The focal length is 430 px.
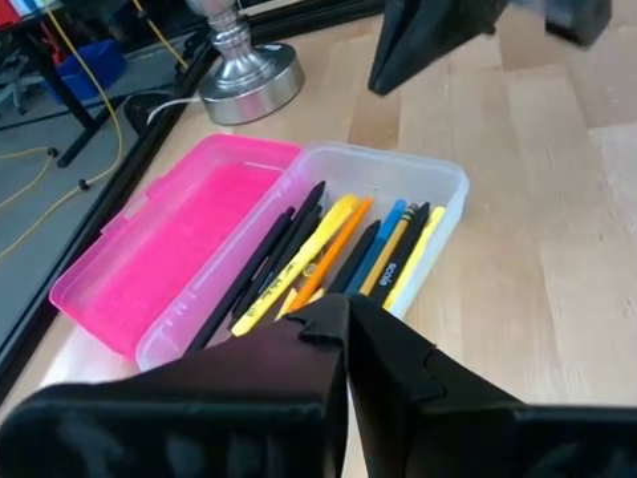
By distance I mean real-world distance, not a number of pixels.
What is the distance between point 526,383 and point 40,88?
468.1cm

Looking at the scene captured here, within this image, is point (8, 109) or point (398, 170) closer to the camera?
point (398, 170)

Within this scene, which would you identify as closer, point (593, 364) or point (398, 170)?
point (593, 364)

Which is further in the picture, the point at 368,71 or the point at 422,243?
the point at 368,71

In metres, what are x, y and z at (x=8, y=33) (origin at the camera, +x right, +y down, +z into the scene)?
(-1.595, -1.056, 2.106)

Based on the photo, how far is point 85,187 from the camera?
2370mm

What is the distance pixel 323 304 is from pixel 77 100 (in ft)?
10.901

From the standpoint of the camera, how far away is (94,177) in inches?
95.58

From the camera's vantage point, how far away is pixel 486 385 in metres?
0.065

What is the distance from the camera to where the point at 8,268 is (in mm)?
2050

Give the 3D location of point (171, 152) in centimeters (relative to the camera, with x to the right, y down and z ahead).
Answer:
(-17.4, -10.3, 49.9)

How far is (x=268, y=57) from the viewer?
498mm

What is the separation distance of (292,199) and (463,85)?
0.208 m

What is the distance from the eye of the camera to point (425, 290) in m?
0.276

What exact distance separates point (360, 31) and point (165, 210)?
35.7 cm

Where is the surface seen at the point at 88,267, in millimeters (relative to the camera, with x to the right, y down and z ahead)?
(-198, 25, 356)

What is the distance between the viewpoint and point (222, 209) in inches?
15.35

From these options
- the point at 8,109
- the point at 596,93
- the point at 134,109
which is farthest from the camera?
the point at 8,109

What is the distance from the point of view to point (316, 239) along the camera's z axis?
0.998 ft

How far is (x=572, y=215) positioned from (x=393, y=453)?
0.866 ft

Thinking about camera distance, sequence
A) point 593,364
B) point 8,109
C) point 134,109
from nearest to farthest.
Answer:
point 593,364, point 134,109, point 8,109

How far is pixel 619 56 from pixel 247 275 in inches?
14.20

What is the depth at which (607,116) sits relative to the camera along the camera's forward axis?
1.095 ft
